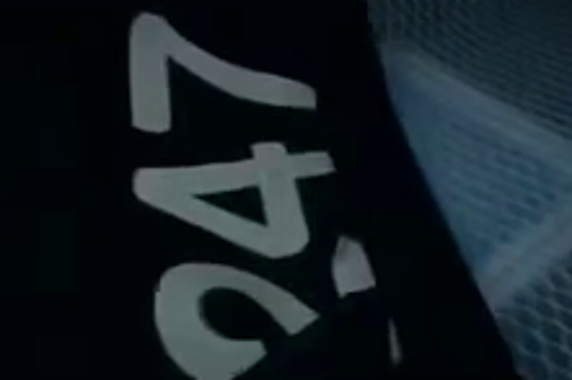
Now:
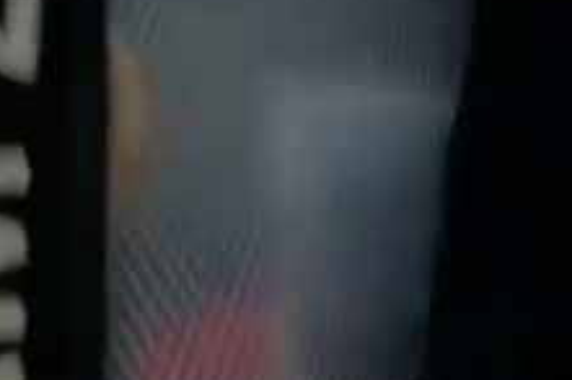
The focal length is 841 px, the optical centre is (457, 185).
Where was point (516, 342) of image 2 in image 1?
on the gripper
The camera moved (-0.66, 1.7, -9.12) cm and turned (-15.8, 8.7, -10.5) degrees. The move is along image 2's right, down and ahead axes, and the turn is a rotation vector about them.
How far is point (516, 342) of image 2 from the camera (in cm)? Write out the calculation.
In image 1: it moves with the camera, so can't triangulate
Estimated depth ≈ 8.9 cm
